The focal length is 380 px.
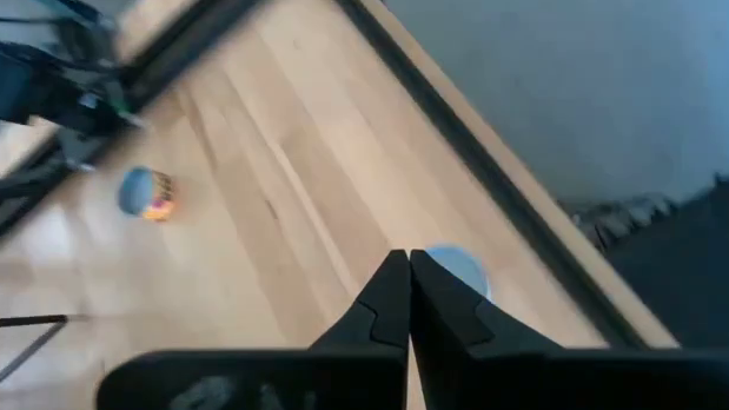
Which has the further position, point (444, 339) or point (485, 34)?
point (485, 34)

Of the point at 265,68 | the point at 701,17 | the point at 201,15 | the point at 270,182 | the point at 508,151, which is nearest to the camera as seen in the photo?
the point at 508,151

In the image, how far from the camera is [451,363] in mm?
62

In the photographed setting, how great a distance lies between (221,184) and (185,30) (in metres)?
0.245

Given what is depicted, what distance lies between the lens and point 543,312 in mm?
298

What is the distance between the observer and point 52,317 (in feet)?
1.607

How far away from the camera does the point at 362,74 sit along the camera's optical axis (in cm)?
41.0

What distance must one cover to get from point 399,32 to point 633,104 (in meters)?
0.980

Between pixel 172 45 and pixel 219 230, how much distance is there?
0.288 m

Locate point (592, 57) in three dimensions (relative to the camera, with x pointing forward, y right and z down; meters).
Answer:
(1.118, 0.687, -0.444)

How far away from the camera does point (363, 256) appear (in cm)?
36.6

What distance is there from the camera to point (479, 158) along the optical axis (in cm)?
33.4

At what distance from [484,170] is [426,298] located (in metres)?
0.276

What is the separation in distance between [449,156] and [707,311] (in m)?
0.479

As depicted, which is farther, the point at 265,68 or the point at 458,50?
the point at 458,50

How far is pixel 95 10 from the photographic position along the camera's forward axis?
593 millimetres

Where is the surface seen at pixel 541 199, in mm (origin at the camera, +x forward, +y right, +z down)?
(308, 145, -4)

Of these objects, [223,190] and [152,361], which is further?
[223,190]

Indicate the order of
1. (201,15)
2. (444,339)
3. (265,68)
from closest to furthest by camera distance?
(444,339), (265,68), (201,15)

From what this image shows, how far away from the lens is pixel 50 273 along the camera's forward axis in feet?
1.778

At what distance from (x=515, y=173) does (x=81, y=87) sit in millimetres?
547

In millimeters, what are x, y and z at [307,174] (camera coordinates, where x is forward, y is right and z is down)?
(410, -61, -33)

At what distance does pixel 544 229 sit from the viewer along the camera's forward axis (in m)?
0.301
